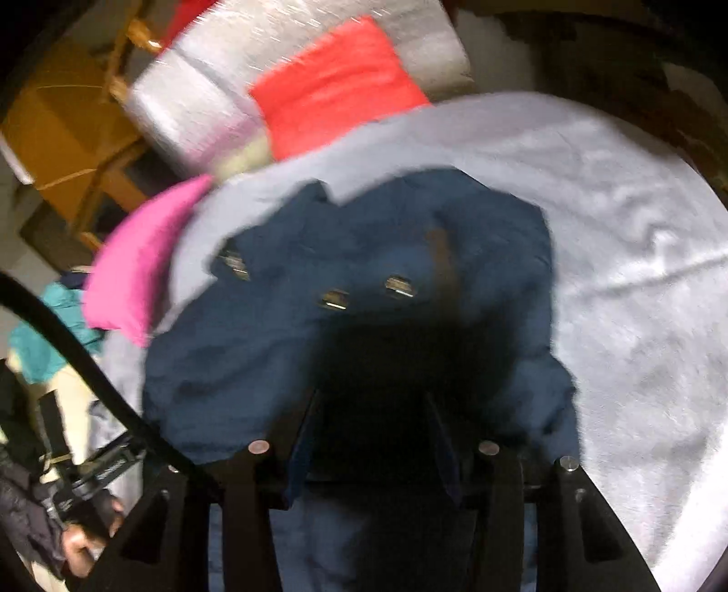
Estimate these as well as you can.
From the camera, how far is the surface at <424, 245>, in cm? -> 15.9 cm.
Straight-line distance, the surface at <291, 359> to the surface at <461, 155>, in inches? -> 11.1 in.
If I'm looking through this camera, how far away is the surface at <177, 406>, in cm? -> 17.9 cm.
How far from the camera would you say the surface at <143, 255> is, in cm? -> 41.5 cm.
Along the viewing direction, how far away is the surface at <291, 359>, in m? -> 0.161 m.
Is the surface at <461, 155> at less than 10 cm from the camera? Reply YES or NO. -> NO.
